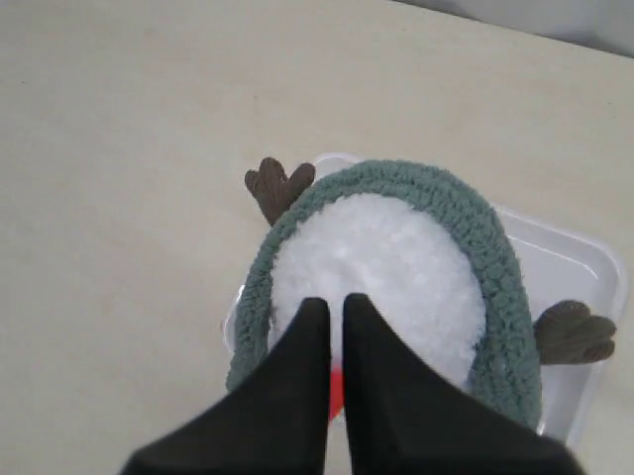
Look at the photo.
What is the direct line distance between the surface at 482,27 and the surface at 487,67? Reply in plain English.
About 5 cm, straight-line.

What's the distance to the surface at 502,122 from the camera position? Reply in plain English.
42 cm.

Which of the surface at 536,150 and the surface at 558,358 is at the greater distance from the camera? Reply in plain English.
That would be the surface at 536,150.

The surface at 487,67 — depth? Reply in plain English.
44 cm from the camera.

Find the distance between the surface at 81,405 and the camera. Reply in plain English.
41 cm, roughly.

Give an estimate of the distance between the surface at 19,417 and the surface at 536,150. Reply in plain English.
approx 49 cm

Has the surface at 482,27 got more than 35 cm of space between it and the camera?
Yes

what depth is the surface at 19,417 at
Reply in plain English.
42 cm from the camera.

